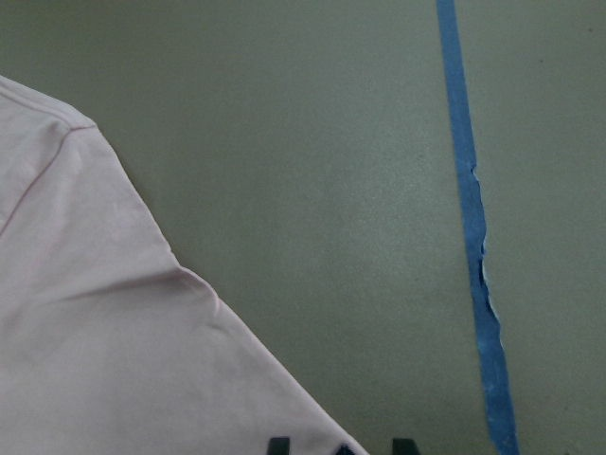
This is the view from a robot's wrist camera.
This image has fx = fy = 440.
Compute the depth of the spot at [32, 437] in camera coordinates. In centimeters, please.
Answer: 16.9 cm.
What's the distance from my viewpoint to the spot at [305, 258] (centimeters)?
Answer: 19.4 cm.
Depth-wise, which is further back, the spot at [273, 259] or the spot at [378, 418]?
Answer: The spot at [273, 259].
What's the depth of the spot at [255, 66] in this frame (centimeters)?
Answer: 24.6 cm.
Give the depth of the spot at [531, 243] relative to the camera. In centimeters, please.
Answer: 19.0 cm.
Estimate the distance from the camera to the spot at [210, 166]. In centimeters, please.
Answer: 21.9 cm.
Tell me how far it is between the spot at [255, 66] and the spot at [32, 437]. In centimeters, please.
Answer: 20.4 cm.
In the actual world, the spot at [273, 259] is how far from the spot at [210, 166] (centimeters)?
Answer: 6.0 cm.
